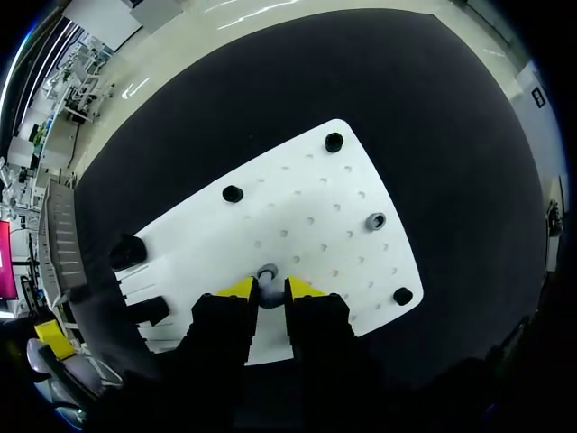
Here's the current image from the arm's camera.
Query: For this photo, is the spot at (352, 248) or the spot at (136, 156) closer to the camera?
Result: The spot at (352, 248), it seems.
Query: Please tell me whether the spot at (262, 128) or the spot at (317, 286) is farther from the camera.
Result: The spot at (262, 128) is the more distant one.
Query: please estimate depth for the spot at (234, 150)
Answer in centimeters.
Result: Looks like 15.0 cm.
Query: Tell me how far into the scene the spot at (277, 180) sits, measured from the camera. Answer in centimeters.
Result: Roughly 13.5 cm from the viewpoint.
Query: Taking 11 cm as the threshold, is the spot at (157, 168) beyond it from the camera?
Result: yep
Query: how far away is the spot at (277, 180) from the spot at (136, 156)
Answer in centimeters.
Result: I get 18.3 cm.
